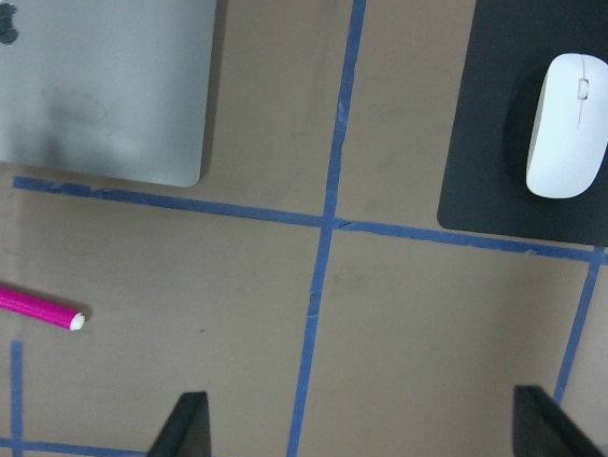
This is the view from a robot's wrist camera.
What is the depth value of pixel (277,148)? Report lengths in mm. -> 397 mm
Which of pixel (209,445) and pixel (182,209) is at the greater distance from the camera? -> pixel (182,209)
Any idea how far pixel (182,209) is from pixel (62,234)? Report lengths in mm. -> 99 mm
